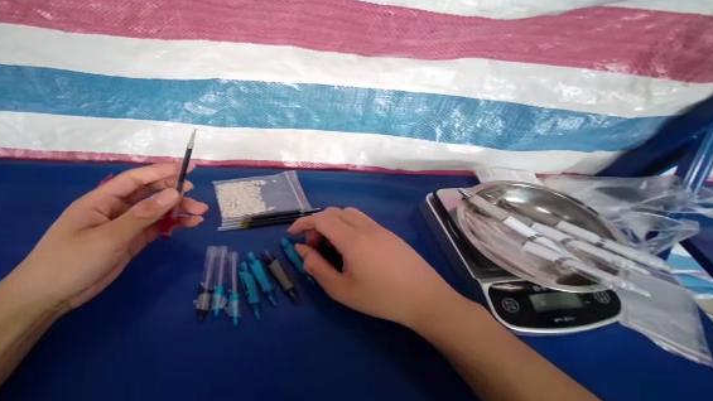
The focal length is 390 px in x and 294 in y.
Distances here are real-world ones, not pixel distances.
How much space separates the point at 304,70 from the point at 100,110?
0.236 metres

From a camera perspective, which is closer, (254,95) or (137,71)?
(137,71)

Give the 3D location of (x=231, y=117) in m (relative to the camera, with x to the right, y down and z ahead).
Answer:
(-0.139, -0.123, 0.418)

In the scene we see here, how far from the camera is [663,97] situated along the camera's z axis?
1.482ft

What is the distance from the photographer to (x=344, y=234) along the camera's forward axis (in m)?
0.347

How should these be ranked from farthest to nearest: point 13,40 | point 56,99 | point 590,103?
point 590,103, point 56,99, point 13,40

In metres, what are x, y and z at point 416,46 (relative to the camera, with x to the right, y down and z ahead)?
(0.054, -0.185, 0.360)

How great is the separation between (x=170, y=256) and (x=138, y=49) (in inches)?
10.36

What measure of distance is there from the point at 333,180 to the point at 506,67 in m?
0.251

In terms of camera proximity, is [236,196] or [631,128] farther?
[631,128]

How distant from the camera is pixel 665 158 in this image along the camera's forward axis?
1.761 feet

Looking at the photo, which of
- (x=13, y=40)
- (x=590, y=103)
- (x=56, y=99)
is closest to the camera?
(x=13, y=40)

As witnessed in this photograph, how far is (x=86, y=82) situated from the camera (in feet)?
1.159

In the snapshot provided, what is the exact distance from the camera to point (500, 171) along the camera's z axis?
548 mm

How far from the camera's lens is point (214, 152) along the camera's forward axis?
460 millimetres

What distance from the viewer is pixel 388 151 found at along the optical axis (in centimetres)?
49.5

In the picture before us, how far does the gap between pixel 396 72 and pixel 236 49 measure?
6.54 inches

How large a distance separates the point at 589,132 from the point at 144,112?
0.502m

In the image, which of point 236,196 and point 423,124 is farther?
point 423,124

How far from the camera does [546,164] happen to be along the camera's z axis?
0.555 meters

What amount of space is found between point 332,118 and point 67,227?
0.305m

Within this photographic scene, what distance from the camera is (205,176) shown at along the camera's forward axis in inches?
17.16

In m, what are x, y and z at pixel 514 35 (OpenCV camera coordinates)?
(0.141, -0.200, 0.377)
